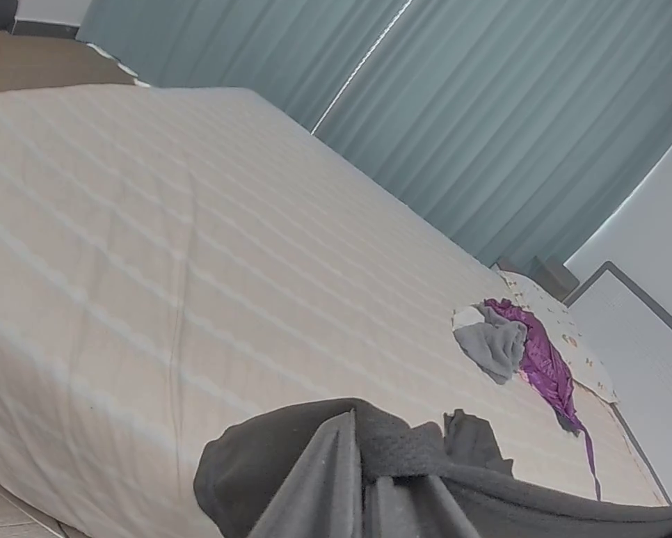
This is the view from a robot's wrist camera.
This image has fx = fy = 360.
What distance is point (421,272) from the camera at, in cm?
approximately 104.2 centimetres

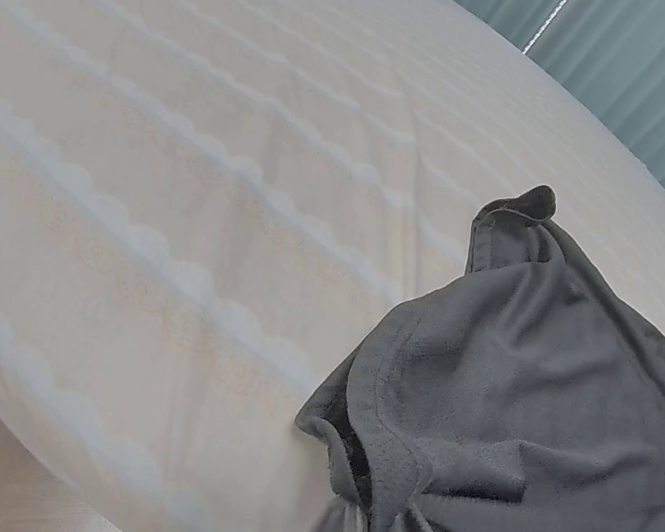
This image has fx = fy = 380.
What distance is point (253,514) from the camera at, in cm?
approximately 12.7 centimetres

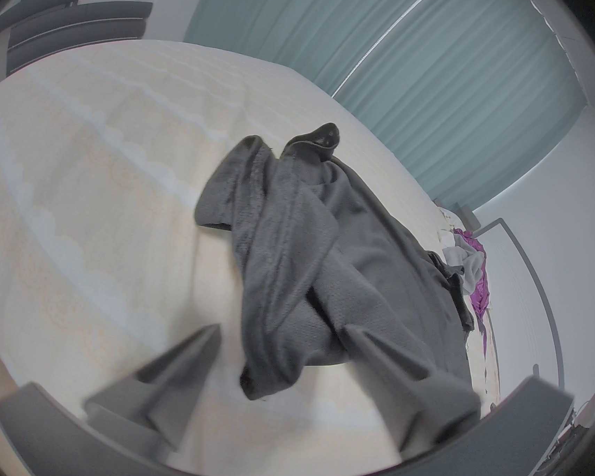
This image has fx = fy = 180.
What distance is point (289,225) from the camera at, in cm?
approximately 11.3 centimetres

